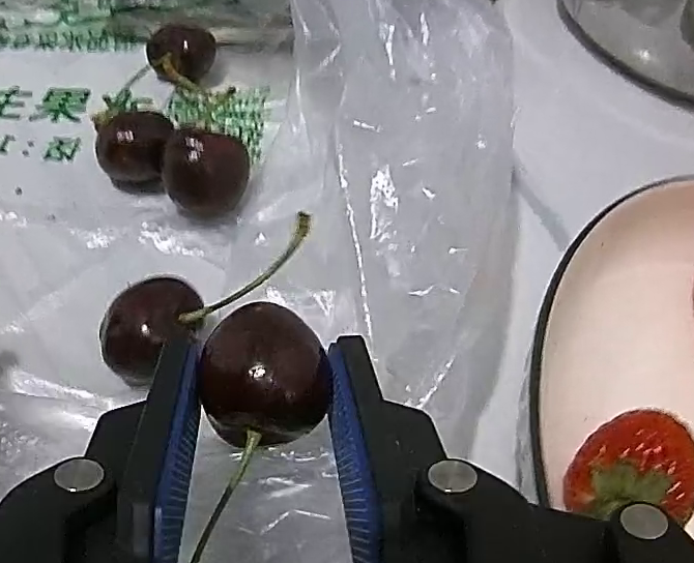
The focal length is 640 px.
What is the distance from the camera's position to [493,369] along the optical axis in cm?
17.9

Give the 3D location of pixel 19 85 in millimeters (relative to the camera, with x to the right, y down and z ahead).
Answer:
(-139, -81, 237)

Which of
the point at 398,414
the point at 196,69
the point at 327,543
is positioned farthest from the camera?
the point at 196,69

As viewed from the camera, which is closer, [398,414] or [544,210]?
[398,414]

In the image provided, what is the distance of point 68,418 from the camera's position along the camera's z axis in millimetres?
152

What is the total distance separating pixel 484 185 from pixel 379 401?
2.98 inches

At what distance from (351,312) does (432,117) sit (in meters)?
0.057

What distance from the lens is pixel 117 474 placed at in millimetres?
80

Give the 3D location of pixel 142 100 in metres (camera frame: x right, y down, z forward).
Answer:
(-0.081, -0.071, 0.238)

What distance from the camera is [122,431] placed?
9.0 centimetres

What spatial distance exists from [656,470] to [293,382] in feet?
0.256

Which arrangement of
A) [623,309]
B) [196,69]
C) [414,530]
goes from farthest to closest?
[196,69] > [623,309] > [414,530]

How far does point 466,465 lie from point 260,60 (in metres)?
0.215

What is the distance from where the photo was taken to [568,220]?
220 millimetres

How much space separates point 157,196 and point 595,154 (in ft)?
0.564

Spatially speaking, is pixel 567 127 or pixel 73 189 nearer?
pixel 73 189

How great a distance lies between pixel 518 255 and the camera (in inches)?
8.15

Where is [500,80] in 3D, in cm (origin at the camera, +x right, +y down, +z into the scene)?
(4.6, -5.7, 17.7)

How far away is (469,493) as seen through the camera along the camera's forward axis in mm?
80

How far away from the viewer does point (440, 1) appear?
0.601ft

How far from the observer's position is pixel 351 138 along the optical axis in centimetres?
15.7

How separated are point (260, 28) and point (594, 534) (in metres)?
0.231

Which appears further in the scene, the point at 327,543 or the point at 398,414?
the point at 327,543
